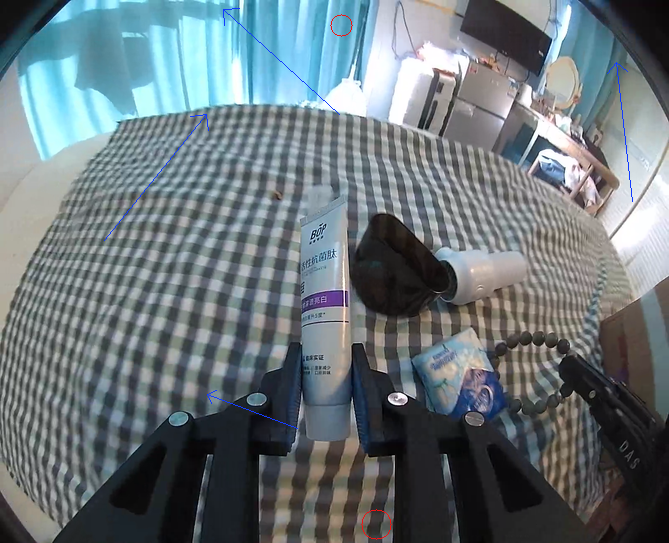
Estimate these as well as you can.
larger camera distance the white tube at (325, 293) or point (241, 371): point (241, 371)
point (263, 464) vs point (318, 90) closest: point (263, 464)
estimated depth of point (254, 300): 18.6 centimetres
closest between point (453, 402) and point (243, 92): point (453, 402)
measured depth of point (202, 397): 14.7 centimetres
